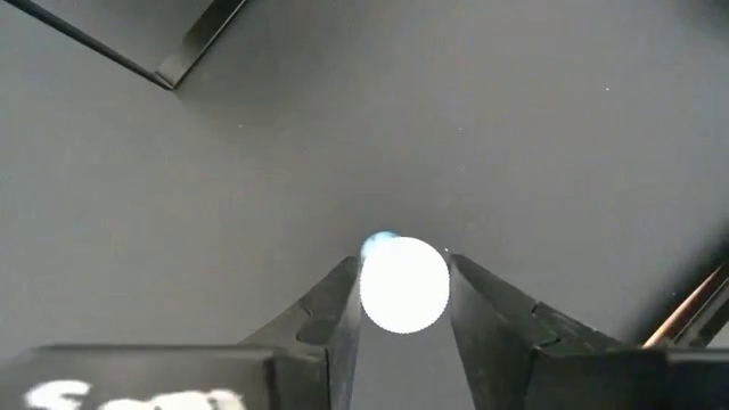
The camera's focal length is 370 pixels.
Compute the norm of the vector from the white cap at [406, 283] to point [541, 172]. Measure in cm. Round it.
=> 9 cm
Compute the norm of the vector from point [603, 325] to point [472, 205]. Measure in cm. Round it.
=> 8 cm
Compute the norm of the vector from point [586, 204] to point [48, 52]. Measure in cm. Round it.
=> 24 cm
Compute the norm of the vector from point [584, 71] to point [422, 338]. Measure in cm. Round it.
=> 13 cm
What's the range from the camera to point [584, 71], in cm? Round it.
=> 16 cm
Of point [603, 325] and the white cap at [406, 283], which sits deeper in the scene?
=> Point [603, 325]
